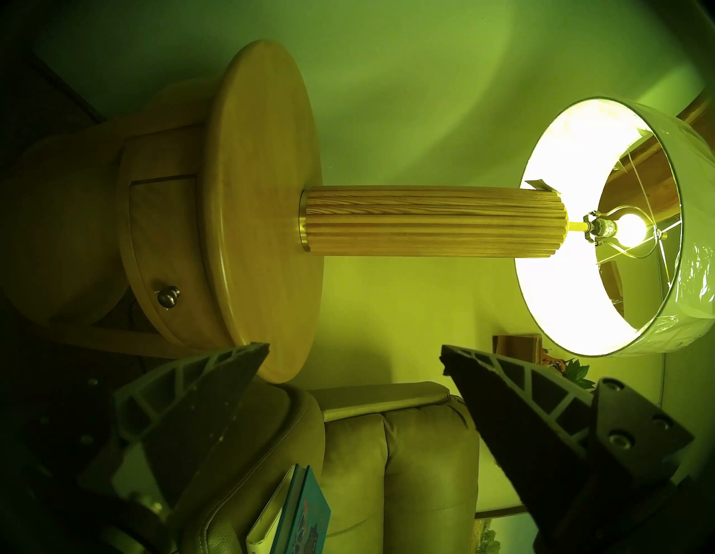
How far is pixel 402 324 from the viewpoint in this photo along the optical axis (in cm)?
124.2

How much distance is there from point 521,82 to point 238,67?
0.610m

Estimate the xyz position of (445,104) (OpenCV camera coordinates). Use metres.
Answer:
(0.219, -0.414, 0.614)

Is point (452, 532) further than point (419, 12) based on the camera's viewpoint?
Yes

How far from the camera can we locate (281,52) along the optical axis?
0.308 meters

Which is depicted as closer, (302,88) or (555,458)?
(555,458)

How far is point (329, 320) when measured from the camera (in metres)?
1.249

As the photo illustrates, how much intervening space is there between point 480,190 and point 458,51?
303 mm

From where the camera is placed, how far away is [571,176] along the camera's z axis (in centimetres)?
57.7

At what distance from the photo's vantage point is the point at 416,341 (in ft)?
4.024

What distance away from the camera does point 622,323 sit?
510mm

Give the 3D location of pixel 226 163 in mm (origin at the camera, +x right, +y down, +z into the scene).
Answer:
(-101, -88, 203)

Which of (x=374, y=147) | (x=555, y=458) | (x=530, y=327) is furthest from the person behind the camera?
(x=530, y=327)

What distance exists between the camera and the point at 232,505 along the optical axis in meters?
0.233

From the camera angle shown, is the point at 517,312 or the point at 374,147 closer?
the point at 374,147

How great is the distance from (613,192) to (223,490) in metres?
1.337

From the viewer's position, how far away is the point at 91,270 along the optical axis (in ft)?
1.409

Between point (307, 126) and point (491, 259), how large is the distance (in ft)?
3.657

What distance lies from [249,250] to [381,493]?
2.397ft

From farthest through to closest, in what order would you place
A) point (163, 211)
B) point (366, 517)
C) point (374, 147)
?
1. point (374, 147)
2. point (366, 517)
3. point (163, 211)

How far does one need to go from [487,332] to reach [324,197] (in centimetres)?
110.9

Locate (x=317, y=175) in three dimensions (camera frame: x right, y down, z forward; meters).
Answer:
(-0.078, -0.206, 0.549)

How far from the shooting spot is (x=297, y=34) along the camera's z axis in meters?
0.435
